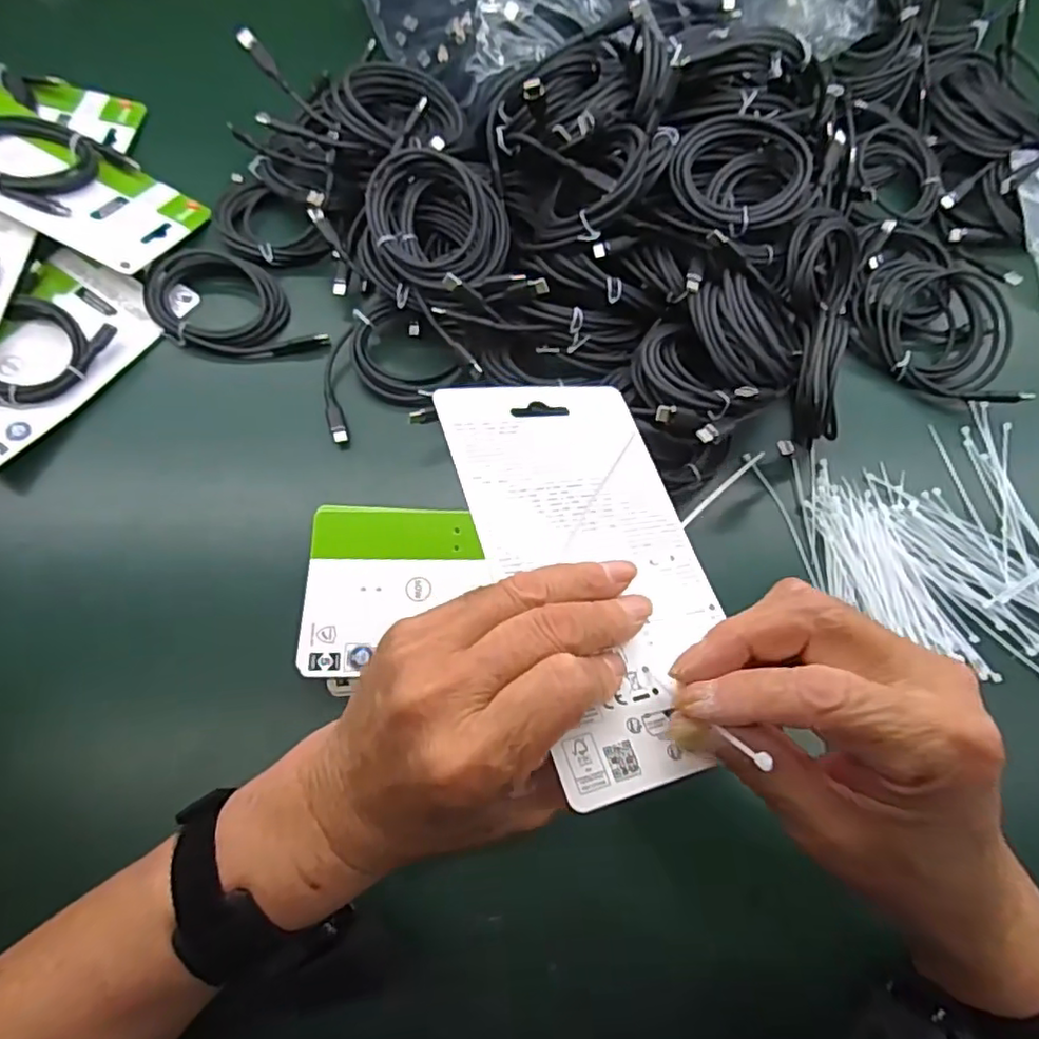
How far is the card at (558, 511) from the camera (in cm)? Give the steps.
Edge pixels: (536, 387), (670, 784)
Actual size: about 17.5 cm
Size in pixels = sqrt((670 - 536)^2 + (784 - 387)^2) = 419 px
Focal length: about 670 px
Distance from the camera = focal length * actual size / size in pixels = 670 * 17.5 / 419 = 28.0 cm
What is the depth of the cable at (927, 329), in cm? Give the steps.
Edge pixels: (854, 329), (1012, 329)
Actual size: about 10.9 cm
Size in pixels = 1012 - 854 = 158 px
Distance from the camera = focal length * actual size / size in pixels = 670 * 10.9 / 158 = 46.2 cm
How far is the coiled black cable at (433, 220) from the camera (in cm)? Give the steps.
Edge pixels: (359, 239), (511, 238)
Actual size: about 9.7 cm
Size in pixels = sqrt((511 - 359)^2 + (239 - 238)^2) = 152 px
Distance from the camera = focal length * actual size / size in pixels = 670 * 9.7 / 152 = 42.8 cm
